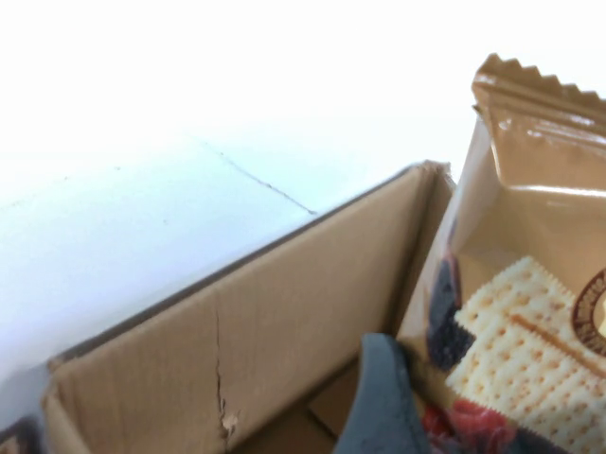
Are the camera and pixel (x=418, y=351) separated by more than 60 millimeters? Yes
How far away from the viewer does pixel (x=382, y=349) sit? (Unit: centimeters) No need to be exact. 10 centimeters
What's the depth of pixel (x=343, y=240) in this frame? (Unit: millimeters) 332 millimeters
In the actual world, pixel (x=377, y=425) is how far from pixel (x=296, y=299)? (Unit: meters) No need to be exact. 0.26 meters
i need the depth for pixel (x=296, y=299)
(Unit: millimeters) 331 millimeters
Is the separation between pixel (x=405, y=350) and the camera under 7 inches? Yes
